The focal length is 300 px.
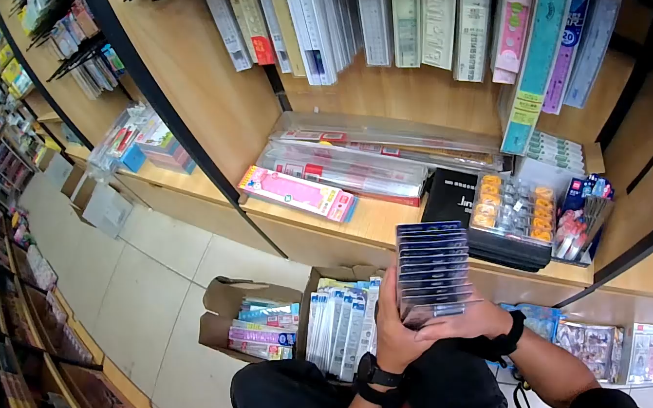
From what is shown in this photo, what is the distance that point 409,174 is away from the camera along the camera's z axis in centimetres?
65.9

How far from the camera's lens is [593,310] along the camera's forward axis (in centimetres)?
68.3

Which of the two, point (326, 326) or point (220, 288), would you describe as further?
point (220, 288)

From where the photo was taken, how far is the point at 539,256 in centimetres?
46.8

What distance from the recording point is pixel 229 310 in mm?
972

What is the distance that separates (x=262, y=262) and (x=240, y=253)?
0.101 metres

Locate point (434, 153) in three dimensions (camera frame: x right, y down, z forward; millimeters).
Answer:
(252, -121, 668)

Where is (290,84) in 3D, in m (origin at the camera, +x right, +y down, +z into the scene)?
(-0.100, -0.312, 0.744)

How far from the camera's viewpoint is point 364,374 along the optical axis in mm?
381

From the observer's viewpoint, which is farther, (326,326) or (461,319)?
(326,326)

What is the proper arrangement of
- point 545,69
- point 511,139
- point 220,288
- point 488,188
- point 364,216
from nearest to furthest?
1. point 545,69
2. point 511,139
3. point 488,188
4. point 364,216
5. point 220,288

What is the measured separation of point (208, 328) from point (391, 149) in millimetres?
765

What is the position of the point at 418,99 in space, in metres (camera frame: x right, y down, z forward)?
(0.207, -0.242, 0.641)

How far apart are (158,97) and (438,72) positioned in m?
0.556

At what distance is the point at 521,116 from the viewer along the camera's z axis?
387mm

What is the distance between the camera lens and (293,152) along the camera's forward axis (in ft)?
2.528

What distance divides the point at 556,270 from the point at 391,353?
424 mm

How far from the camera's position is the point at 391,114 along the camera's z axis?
72.4cm

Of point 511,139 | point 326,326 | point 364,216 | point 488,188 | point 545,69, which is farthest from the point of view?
point 326,326

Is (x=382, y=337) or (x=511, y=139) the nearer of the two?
(x=382, y=337)

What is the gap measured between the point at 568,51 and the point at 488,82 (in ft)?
0.759

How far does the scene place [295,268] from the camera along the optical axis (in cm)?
113.2

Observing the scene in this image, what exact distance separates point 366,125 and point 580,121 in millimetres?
543
